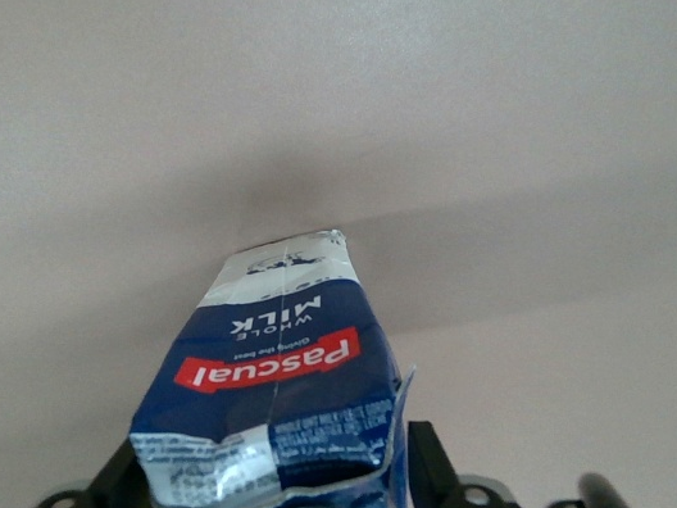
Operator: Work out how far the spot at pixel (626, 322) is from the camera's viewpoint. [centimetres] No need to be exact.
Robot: 33 cm from the camera.
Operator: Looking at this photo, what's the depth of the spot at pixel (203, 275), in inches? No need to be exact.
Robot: That's 12 in.
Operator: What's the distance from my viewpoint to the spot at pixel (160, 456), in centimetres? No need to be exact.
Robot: Somewhere near 12 cm.
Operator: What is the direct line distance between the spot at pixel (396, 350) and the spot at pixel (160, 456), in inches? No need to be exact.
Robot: Close to 9 in.
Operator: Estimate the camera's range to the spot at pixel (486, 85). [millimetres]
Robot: It's 283 mm away.
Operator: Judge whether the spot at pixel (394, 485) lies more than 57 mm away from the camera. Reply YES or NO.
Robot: YES
